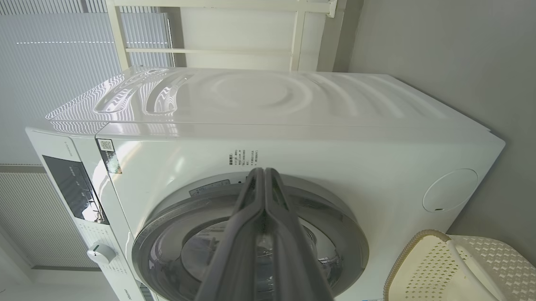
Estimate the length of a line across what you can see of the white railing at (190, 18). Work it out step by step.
Real size ≈ 82.2 cm
Edges: (109, 18), (304, 18)
Apparent size = 304 - 109 = 195 px
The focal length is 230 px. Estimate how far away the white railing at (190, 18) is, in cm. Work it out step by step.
Depth = focal length * real size / apparent size = 230 * 82.2 / 195 = 97.0 cm
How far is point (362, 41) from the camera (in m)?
0.925
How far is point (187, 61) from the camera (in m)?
1.151
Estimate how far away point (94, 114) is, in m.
0.385
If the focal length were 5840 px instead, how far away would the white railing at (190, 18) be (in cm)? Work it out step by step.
Depth = focal length * real size / apparent size = 5840 * 82.2 / 195 = 2461.8 cm
